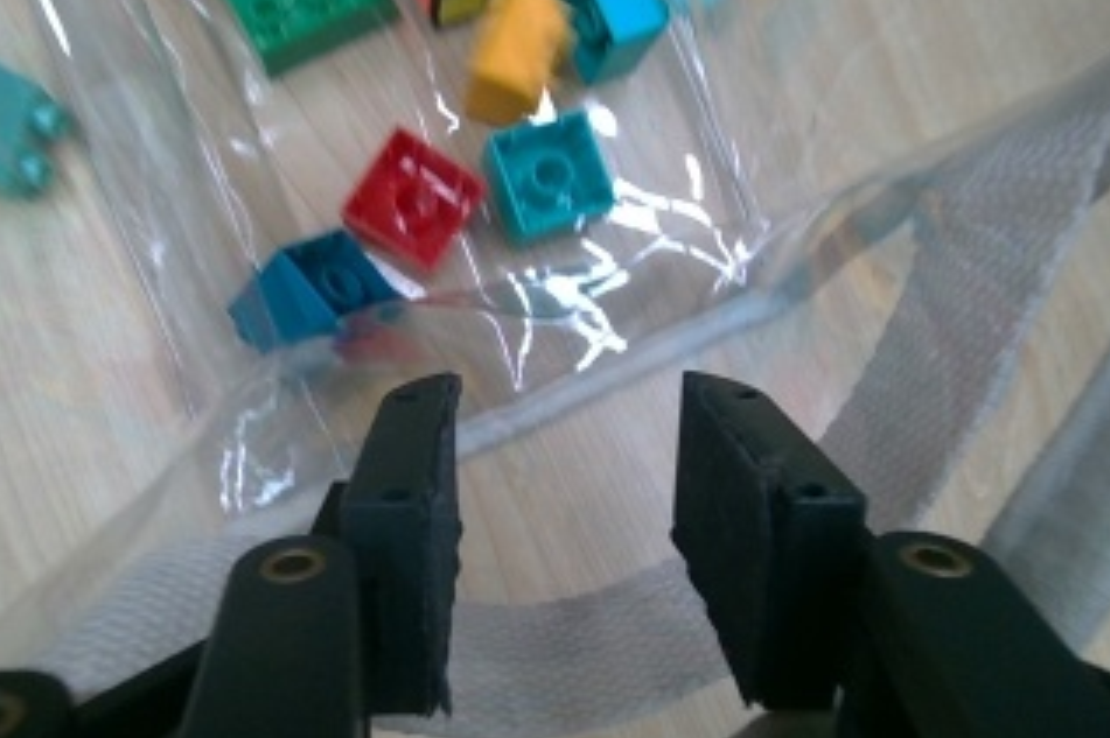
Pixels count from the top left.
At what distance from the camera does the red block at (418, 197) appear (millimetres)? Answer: 220 millimeters.
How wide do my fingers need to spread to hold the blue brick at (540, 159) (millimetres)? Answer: 35 millimeters.
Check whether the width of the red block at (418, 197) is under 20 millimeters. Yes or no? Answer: No.
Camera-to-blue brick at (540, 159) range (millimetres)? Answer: 232 millimeters.
